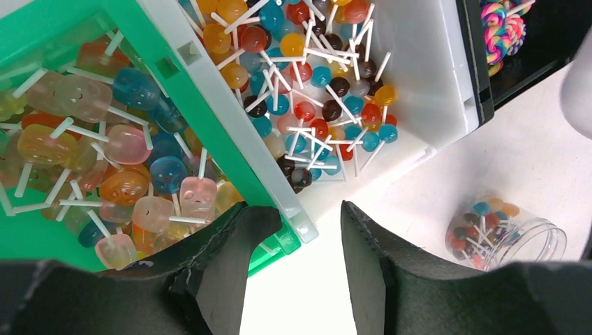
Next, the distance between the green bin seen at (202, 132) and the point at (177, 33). 3.7 cm
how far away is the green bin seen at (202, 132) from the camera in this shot 11.8 cm
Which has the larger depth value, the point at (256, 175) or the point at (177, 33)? the point at (256, 175)
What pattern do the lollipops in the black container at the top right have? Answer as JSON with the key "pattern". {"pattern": "multicoloured swirls"}
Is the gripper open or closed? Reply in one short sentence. The gripper is open.
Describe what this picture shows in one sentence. Seen from above, black gripper fingers reach over a white surface with bins of colourful lollipops and a clear jar lying on its side with more lollipops in it.
